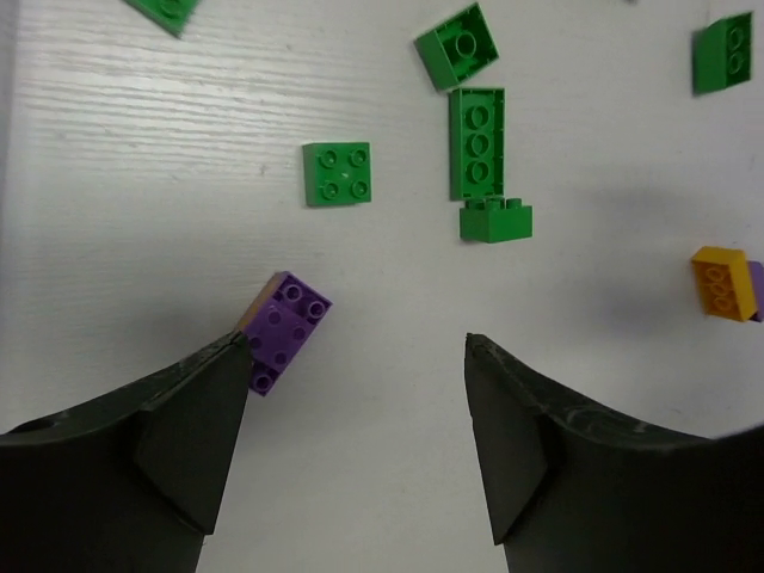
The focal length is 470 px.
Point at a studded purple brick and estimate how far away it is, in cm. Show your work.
Pixel: (288, 331)
Endpoints: (246, 313), (297, 350)
Size in pixels = √((297 − 246)² + (350 − 313)²) = 63 px
Real size ≈ 3.4 cm
Depth = focal length × real size ÷ size in pixels = 470 × 3.4 ÷ 63 = 25.4 cm
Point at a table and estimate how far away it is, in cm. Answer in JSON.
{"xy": [121, 143], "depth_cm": 21.8}
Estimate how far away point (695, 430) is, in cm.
45.6
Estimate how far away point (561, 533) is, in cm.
7.3
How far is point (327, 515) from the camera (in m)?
0.31
